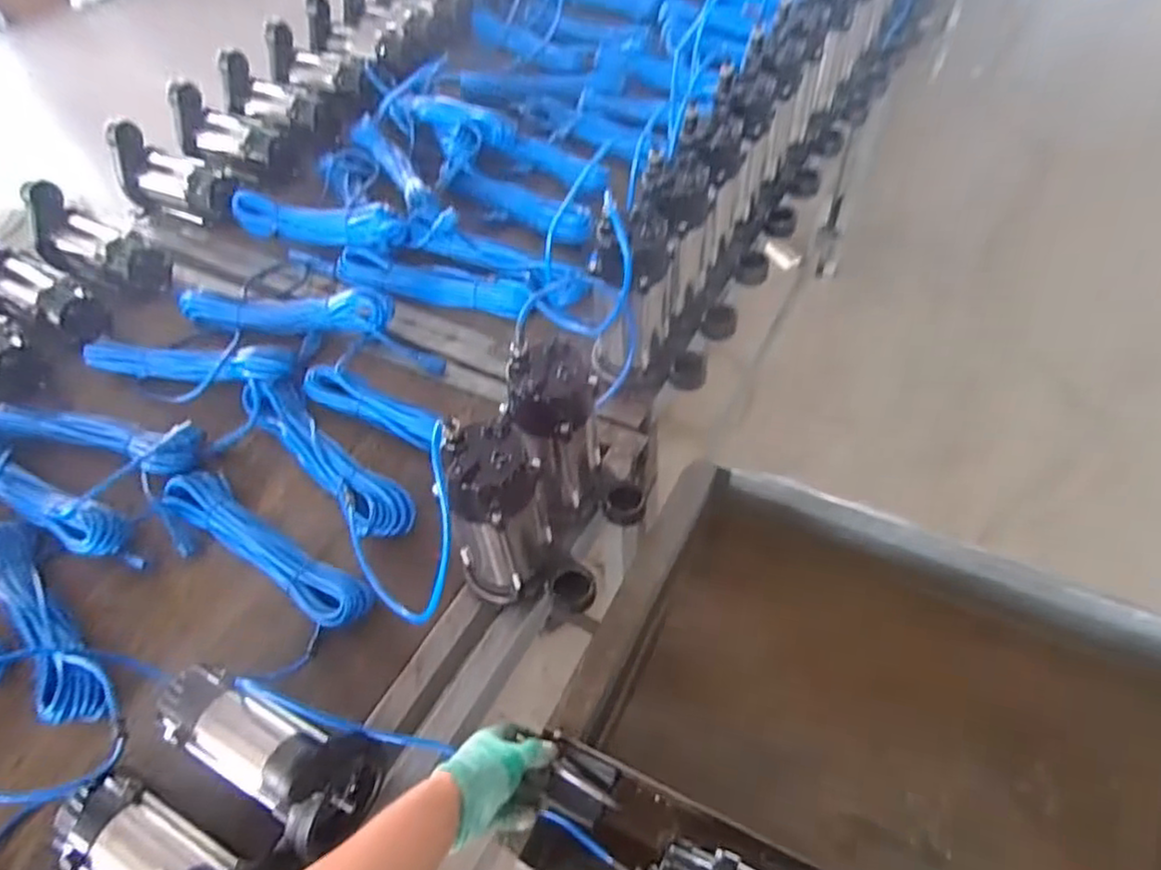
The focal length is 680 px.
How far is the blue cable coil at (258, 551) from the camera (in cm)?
87.4
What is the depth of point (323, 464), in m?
0.92
